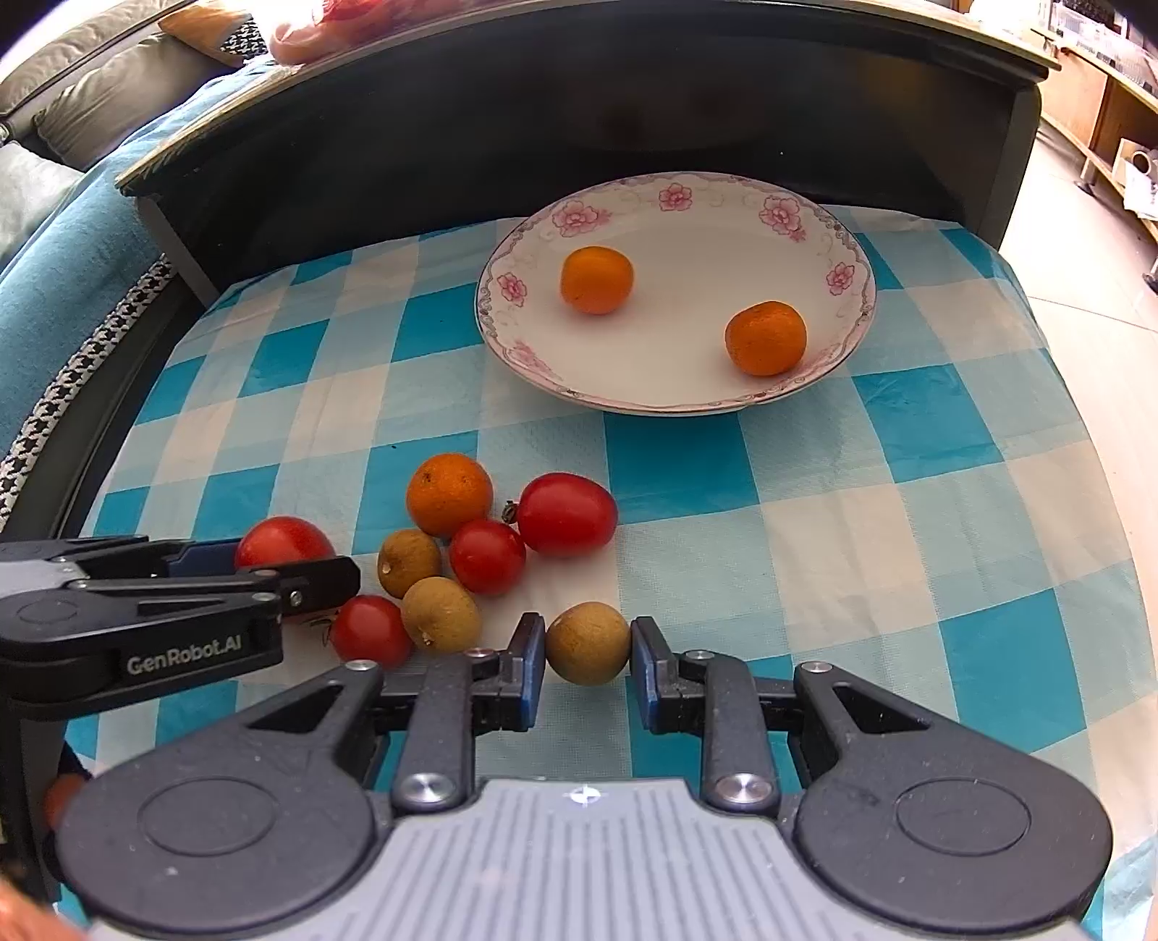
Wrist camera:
(1) Suppose a radar at the camera lens pinged once. Would the echo off the longan arrive before the echo off the orange at (449,495)?
Solution: yes
(2) Cropping slivers off the image's lower edge, which object is lost sooner, the orange at (449,495) or the longan?
Solution: the longan
(3) If the camera were focused on the longan, would switching to the orange at (449,495) mean focusing nearer?
Solution: no
